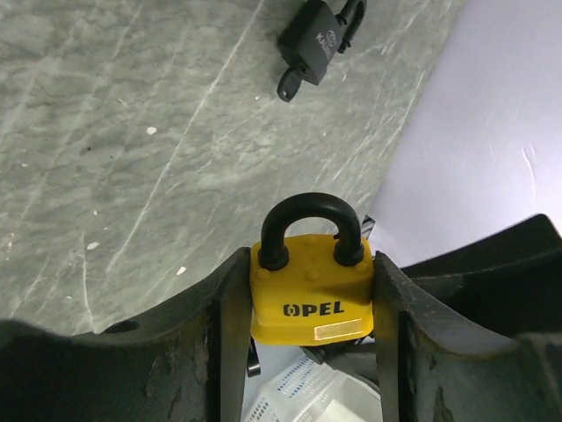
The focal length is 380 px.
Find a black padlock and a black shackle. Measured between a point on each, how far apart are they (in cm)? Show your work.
Black padlock: pixel (315, 42), depth: about 30.6 cm
Black shackle: pixel (311, 204), depth: about 11.7 cm
Offset in the image plane: about 13.6 cm
Depth offset = 30.6 - 11.7 = 18.9 cm
Total distance = sqrt(offset in the image plane^2 + depth offset^2) = sqrt(13.6^2 + 18.9^2) = 23.3 cm
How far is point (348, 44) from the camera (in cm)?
37.5
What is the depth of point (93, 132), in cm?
22.9
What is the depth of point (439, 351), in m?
0.06
